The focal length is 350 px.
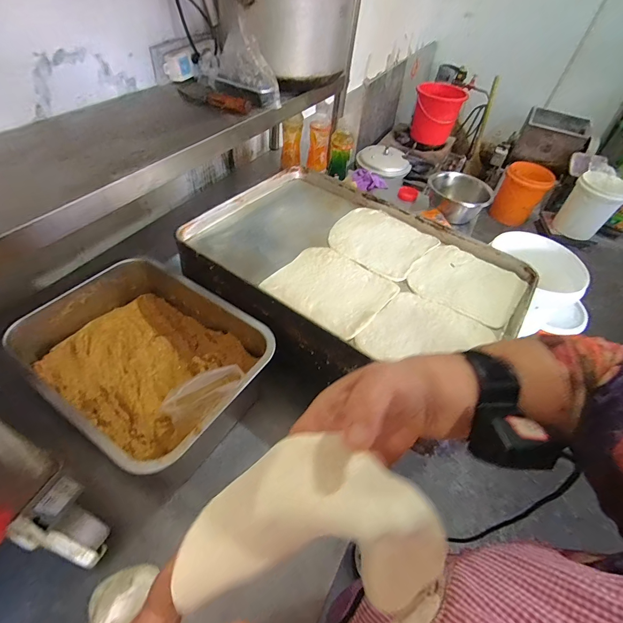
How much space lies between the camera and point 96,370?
571 millimetres

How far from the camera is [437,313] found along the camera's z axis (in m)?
0.602

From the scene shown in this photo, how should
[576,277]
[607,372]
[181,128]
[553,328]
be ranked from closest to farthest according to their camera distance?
[607,372] → [181,128] → [576,277] → [553,328]

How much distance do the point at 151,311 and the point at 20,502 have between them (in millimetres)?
413

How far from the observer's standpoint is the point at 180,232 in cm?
65.1

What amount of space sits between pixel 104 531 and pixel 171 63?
92.5 cm

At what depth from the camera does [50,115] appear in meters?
0.670

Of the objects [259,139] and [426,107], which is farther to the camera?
[426,107]

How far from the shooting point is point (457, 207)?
1.037 meters

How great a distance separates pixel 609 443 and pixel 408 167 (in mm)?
1802

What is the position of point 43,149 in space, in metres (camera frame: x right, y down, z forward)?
(-0.458, -0.278, 0.592)

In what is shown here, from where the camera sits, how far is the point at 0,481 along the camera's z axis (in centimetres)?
26.8

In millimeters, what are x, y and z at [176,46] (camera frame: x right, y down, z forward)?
(-318, -624, 816)

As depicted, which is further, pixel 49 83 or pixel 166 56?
pixel 166 56

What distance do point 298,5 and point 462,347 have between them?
777 millimetres

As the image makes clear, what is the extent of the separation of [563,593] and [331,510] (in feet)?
0.477

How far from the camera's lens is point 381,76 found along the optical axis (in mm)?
2095

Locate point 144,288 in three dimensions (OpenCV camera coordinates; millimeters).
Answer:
(-332, -46, 689)

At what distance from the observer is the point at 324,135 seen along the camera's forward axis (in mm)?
1118

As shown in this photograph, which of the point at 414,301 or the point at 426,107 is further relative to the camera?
the point at 426,107

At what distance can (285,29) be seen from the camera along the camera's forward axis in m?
0.774

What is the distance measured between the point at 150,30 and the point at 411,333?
33.95 inches

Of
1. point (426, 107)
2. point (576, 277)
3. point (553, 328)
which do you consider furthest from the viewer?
point (426, 107)
